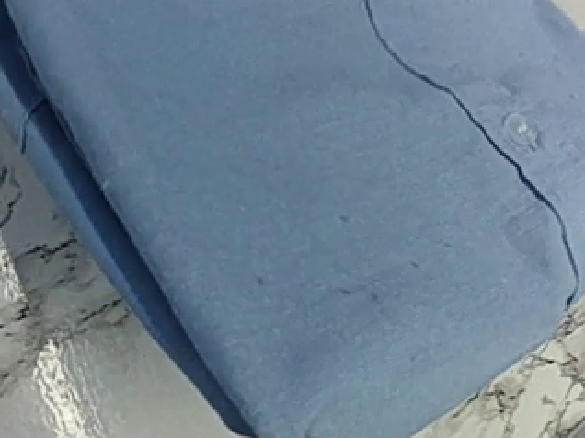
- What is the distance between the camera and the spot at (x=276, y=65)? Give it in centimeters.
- It's roughly 20.3 centimeters from the lens.
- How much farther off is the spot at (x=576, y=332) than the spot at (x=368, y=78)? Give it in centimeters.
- 10.9 centimeters behind.
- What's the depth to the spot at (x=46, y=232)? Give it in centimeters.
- 17.8 centimeters.
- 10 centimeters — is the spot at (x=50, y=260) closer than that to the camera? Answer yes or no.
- No.
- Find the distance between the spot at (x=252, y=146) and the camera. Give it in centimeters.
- I'd say 18.6 centimeters.
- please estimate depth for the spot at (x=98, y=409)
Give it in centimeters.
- Roughly 18.6 centimeters from the viewpoint.
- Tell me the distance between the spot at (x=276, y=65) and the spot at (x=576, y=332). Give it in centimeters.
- Around 24.5 centimeters, point to point.
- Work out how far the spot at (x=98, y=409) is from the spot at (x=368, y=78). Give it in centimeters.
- 15.0 centimeters
